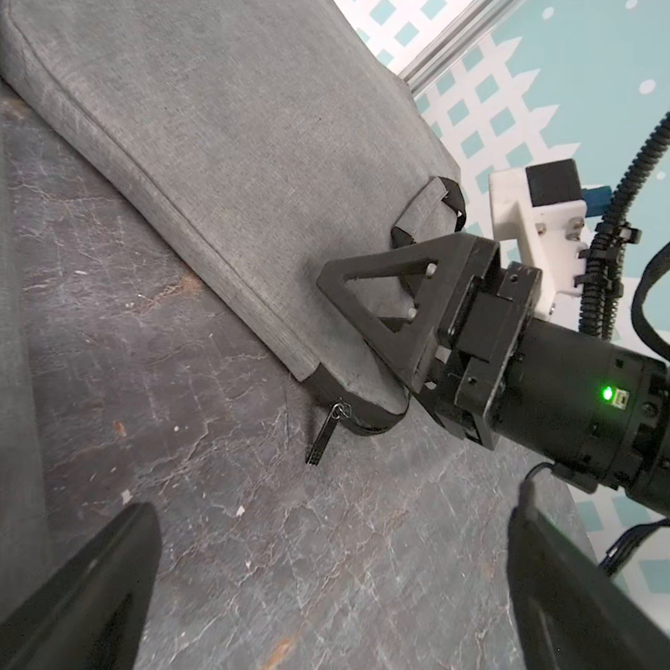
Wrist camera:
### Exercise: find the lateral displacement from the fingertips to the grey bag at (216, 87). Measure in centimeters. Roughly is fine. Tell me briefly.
Maybe 7 cm to the left.

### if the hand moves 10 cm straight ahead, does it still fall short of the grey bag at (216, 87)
yes

